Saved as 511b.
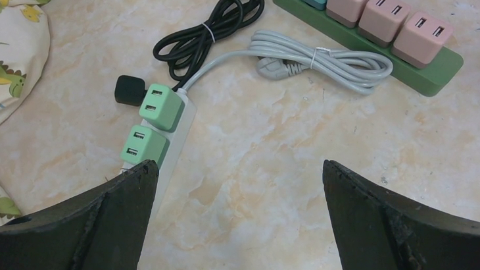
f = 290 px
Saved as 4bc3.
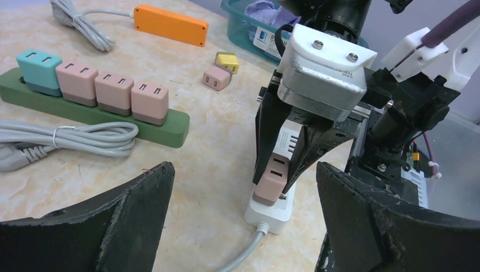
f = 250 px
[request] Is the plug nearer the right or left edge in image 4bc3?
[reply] Left
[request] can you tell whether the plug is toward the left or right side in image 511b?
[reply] Right
